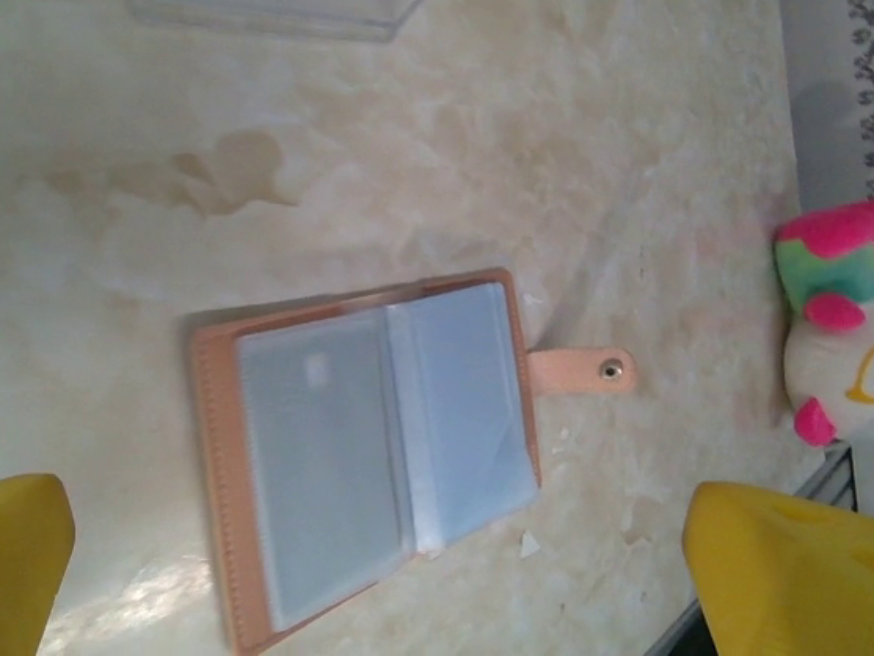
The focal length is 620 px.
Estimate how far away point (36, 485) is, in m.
0.086
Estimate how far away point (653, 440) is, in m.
0.369
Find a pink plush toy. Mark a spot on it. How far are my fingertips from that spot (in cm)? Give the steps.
Where the fingertips would meet: at (377, 509), depth ≈ 9.4 cm
Pink plush toy: at (830, 267), depth ≈ 48.4 cm
Forward = object depth − fingertip depth = 48.4 − 9.4 = 39.0 cm
Right of the fingertips ≈ 36.2 cm
Down from the fingertips ≈ -4.8 cm
Distance = √(forward² + right² + down²) = √(39.0² + 36.2² + (-4.8)²) = 53.4 cm
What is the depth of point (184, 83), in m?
0.191
